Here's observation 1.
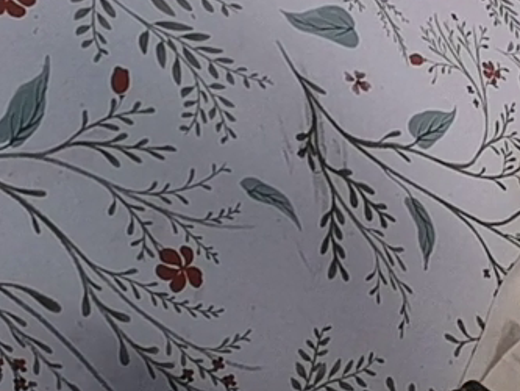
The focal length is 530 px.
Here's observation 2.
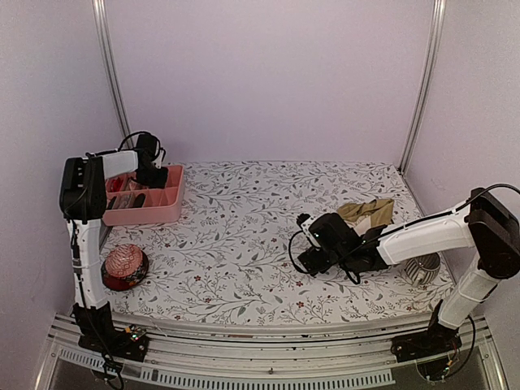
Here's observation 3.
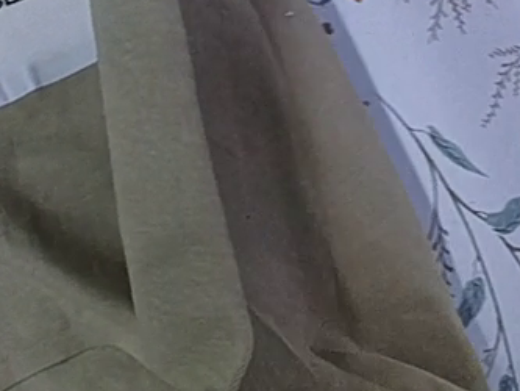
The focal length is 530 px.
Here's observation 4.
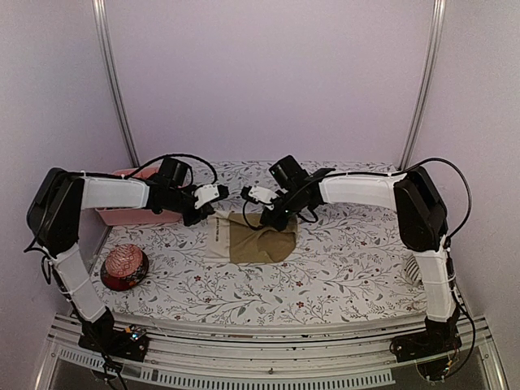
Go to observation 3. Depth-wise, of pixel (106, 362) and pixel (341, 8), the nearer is pixel (106, 362).
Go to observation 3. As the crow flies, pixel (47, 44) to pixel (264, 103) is 7.6 centimetres.
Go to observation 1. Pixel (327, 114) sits 19.3 centimetres from the camera.
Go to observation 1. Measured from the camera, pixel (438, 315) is 19.2 centimetres away.
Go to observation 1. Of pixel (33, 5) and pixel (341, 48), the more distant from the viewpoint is pixel (341, 48).
